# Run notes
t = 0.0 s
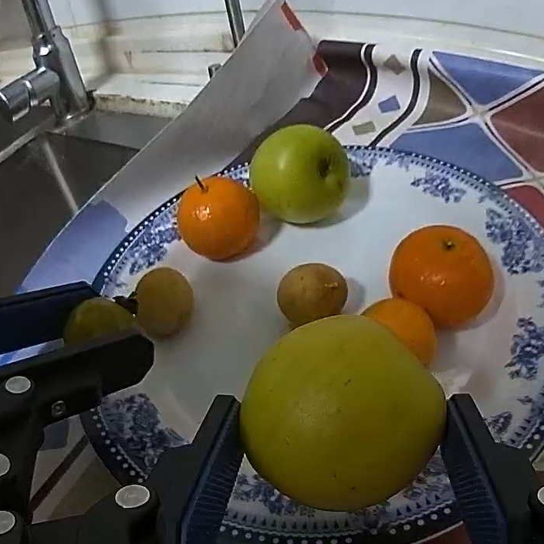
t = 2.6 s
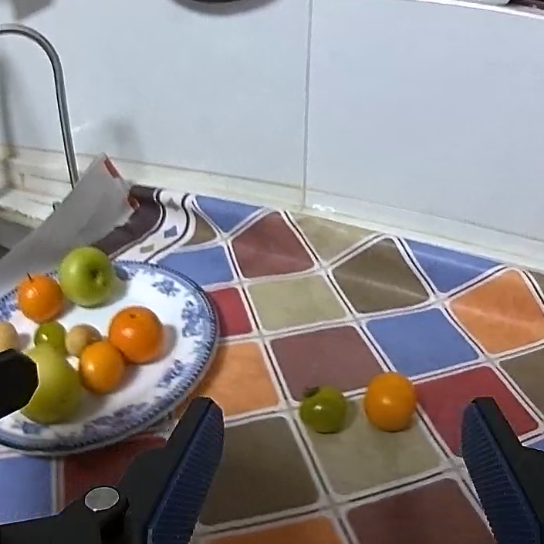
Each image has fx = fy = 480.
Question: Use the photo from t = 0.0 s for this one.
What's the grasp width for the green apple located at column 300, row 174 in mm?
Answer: 50 millimetres.

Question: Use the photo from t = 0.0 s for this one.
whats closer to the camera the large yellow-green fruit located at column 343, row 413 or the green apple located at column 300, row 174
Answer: The large yellow-green fruit.

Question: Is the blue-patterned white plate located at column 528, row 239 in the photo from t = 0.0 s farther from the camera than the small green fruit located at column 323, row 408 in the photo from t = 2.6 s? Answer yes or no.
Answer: No.

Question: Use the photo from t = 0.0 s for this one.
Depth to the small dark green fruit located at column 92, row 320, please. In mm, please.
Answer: 139 millimetres.

